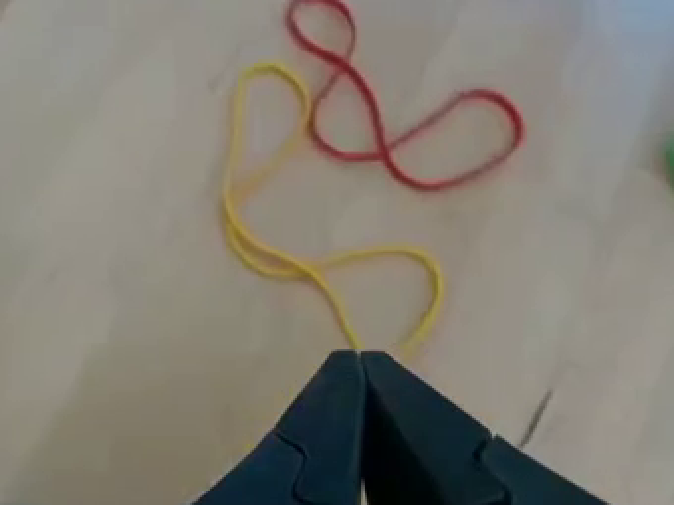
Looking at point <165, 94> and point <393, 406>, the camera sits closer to point <393, 406>.
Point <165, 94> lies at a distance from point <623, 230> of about 18.8 cm.
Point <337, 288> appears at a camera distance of 22.6 cm.
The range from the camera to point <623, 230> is 27.1 cm.
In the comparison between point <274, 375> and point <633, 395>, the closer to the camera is point <274, 375>.
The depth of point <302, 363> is 21.5 cm.
